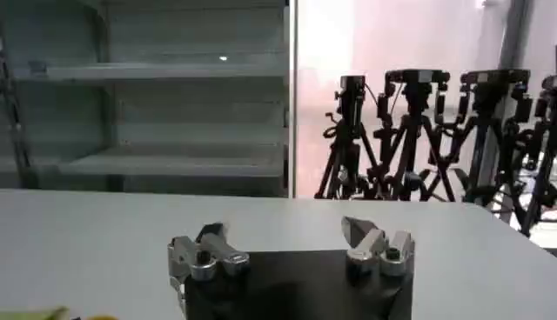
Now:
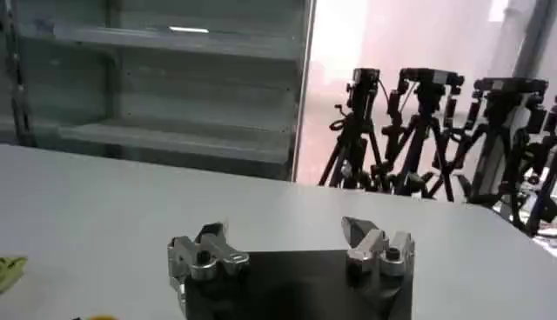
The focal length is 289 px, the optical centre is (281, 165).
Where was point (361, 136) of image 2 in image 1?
[353, 142]
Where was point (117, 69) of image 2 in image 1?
[111, 99]
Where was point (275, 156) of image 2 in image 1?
[271, 169]
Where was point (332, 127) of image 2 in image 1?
[325, 134]
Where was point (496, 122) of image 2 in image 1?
[485, 114]
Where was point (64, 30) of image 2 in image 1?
[57, 69]
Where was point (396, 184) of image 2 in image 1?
[394, 185]
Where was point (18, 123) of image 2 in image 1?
[20, 163]
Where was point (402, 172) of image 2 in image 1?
[398, 172]
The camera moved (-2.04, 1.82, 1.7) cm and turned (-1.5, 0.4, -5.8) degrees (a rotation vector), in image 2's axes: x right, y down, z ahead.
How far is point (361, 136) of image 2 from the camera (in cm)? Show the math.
Match in image 1: (353, 142)
Lens distortion: small
With the camera's turn undone = (353, 142) rotated by (1.5, -0.4, 5.8) degrees = (353, 142)
Disparity in x = 353 − 361 = -8 px, too small to triangulate
Estimated depth ≈ 104.4 cm
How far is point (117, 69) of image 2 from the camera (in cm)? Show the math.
Match in image 1: (111, 99)
Lens distortion: small
With the camera's turn undone = (111, 99) rotated by (1.5, -0.4, 5.8) degrees = (115, 74)
Disparity in y = 74 − 69 = 5 px, too small to triangulate
Estimated depth ≈ 138.0 cm
